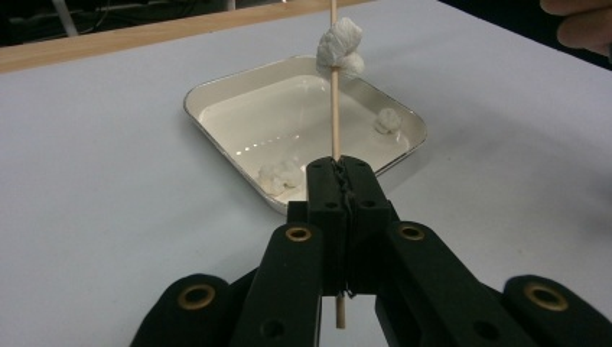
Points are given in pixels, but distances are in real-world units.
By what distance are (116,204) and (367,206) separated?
0.171 meters

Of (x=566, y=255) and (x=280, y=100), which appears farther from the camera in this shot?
(x=280, y=100)

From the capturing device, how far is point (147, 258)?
16.8cm

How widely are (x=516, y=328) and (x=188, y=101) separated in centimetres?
23.8

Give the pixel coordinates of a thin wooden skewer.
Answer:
(332, 109)

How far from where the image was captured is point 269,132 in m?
0.246

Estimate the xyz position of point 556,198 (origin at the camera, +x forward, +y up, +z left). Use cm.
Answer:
(23.4, -2.0, -19.1)

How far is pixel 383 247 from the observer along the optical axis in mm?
74

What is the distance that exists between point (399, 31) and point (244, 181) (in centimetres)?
33.7

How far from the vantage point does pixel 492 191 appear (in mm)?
231

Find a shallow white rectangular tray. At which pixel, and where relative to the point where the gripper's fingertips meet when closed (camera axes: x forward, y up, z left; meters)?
[218, 90], offset (0.149, 0.076, 0.083)

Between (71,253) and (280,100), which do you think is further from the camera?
(280,100)

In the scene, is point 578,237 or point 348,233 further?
point 578,237

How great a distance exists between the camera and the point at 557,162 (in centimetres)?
26.5

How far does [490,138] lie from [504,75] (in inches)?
5.57

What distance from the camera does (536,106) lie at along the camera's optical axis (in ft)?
1.069

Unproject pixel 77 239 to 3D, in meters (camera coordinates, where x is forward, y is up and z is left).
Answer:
(0.171, -0.037, 0.125)

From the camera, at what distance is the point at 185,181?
8.13 inches

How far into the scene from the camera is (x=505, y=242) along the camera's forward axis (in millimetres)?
201
